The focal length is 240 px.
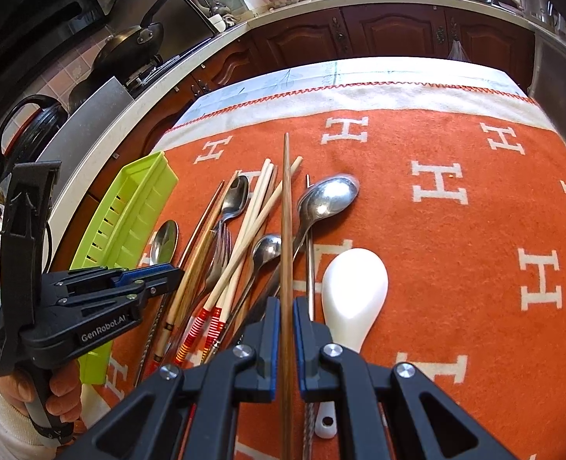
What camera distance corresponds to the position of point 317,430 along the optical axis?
99 mm

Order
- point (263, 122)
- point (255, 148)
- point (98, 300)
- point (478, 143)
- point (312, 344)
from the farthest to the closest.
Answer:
1. point (263, 122)
2. point (255, 148)
3. point (478, 143)
4. point (98, 300)
5. point (312, 344)

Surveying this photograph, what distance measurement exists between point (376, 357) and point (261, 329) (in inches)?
2.89

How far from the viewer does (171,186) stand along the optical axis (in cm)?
28.3

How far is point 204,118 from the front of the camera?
377 millimetres

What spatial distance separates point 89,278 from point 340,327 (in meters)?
0.19

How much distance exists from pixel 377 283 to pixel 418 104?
21.7cm

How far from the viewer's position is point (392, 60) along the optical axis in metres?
0.30

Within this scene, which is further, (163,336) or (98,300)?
(163,336)

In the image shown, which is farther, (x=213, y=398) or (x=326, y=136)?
(x=326, y=136)

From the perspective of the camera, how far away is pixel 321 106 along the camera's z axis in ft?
0.86

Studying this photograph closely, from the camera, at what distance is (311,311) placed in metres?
0.14

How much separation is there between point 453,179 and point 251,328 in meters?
0.18

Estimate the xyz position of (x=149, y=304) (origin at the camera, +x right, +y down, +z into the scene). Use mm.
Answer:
(-130, 71, 198)

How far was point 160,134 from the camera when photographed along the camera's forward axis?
1.572 ft

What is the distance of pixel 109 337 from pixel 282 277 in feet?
0.35

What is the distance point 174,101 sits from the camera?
0.49 m

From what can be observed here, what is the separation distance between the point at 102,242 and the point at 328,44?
0.91 metres

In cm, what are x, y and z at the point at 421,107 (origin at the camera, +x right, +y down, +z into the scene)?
(15.3, -13.8, 20.6)

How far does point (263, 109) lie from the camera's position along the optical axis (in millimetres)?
311

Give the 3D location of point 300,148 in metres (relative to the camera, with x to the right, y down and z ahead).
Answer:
(0.017, -0.083, 0.232)

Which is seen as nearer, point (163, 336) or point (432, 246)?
point (432, 246)

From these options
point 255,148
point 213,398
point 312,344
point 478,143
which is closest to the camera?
point 213,398
